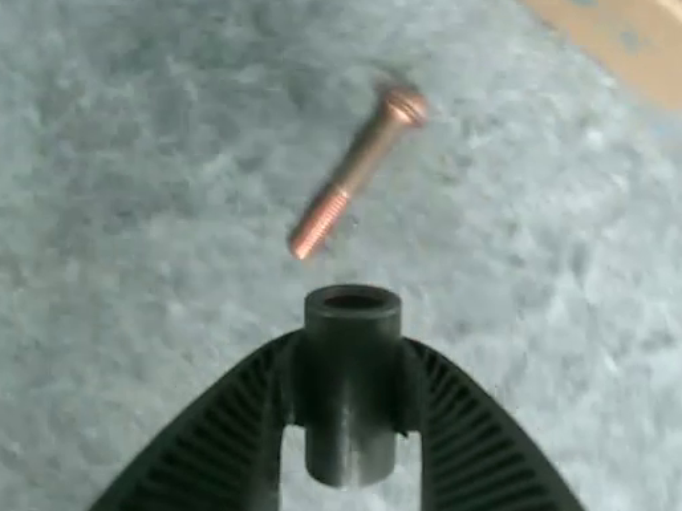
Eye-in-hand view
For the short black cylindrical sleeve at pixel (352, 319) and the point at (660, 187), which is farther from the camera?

the point at (660, 187)

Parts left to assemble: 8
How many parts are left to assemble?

8 parts

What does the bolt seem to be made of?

Copper-coloured metal

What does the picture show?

A gripper with dark ribbed fingers holds a dark hollow cylinder above a mottled grey surface, where a copper-coloured bolt lies.

